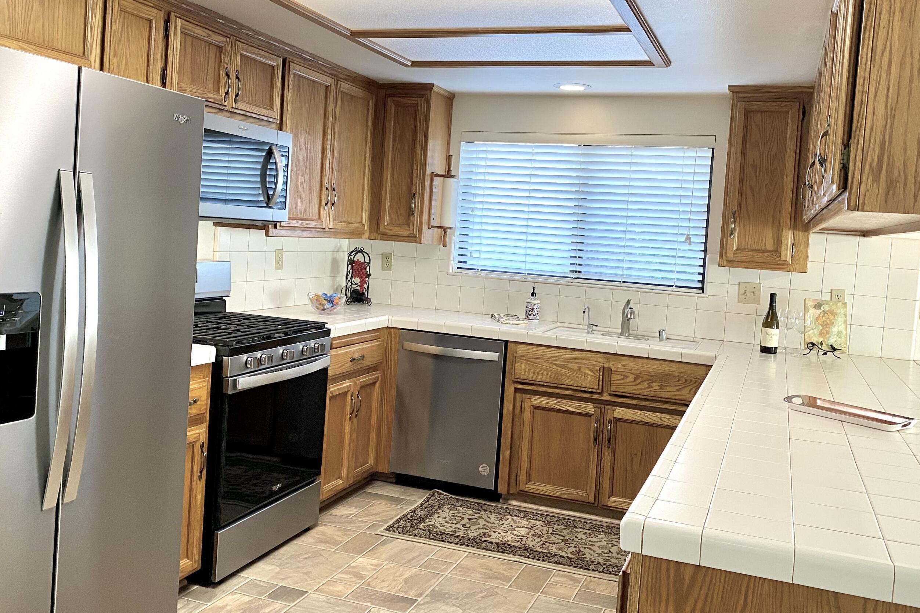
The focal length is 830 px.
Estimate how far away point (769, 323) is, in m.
4.052
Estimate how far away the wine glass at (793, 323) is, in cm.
408.1
